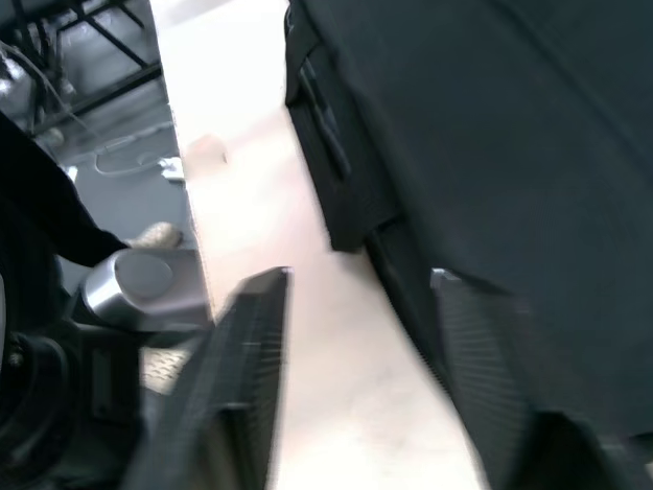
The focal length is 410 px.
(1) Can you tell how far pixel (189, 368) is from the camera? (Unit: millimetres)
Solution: 64 mm
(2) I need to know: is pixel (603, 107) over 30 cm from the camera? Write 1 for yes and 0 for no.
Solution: 0
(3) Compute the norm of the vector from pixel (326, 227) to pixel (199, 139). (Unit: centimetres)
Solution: 14.5 cm
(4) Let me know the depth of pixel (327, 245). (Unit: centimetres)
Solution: 22.6 cm
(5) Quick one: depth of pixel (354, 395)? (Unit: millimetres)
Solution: 174 mm
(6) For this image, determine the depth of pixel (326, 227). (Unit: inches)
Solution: 8.8 in
